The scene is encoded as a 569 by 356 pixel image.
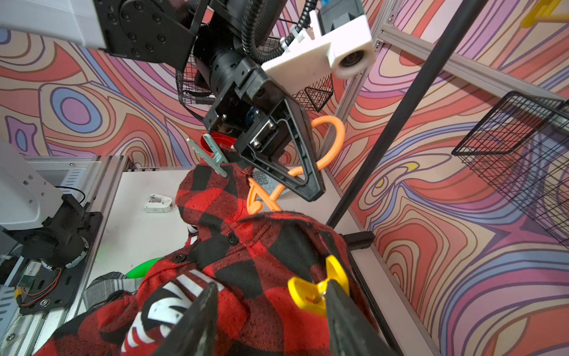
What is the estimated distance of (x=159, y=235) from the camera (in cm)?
49.5

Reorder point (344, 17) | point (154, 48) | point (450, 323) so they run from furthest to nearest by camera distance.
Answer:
point (450, 323), point (154, 48), point (344, 17)

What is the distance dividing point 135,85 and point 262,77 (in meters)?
0.54

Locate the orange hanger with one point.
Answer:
(338,135)

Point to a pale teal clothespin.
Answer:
(212,155)

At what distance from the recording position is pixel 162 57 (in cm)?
19.3

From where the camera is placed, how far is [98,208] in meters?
0.51

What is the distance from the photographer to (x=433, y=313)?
491 mm

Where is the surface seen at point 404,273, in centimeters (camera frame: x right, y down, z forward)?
(36.8, 25.3, 56.2)

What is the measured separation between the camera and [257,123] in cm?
18.0

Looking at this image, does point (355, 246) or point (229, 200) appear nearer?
point (229, 200)

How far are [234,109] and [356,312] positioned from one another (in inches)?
6.52

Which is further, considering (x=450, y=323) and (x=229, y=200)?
(x=450, y=323)

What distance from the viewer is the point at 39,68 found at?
1.484ft

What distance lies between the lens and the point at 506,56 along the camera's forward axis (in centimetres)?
37.1

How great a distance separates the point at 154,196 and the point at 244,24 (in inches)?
20.18

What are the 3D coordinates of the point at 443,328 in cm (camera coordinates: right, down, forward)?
(40.2, 33.3, 47.3)

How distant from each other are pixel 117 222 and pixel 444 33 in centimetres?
70.2

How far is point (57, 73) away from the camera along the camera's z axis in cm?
46.7
